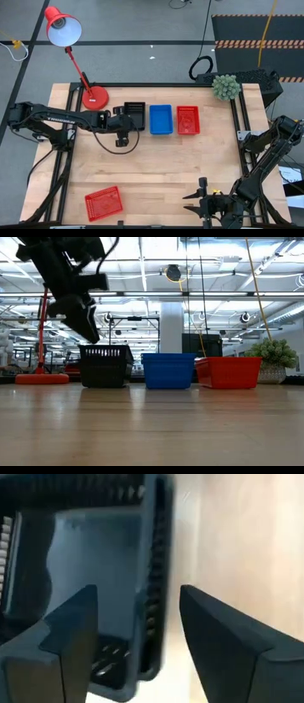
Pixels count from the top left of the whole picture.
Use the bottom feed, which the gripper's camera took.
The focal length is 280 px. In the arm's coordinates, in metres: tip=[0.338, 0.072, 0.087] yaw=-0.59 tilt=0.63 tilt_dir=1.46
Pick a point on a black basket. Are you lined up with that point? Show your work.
Black basket: at (44, 559)
Spot straight below the gripper: (155, 602)
Gap right in the picture ≈ -0.101 m
Gap up in the picture ≈ 0.038 m
Picture right, in the arm's axes = (cos(yaw), sin(yaw)) = (cos(-0.59), sin(-0.59)) = (0.831, -0.556)
Picture up, in the arm's axes = (-sin(yaw), cos(yaw)) = (0.556, 0.831)
Move = gap right × picture right + gap up × picture up = -0.101 × (0.831, -0.556) + 0.038 × (0.556, 0.831) = (-0.063, 0.088) m
New position = tip + move = (0.338, 0.072) + (-0.063, 0.088) = (0.275, 0.160) m
Distance to move = √((-0.063)² + 0.088²) = 0.108 m
Lined up (within 0.02 m)? 0.108 ≥ 0.02, so no
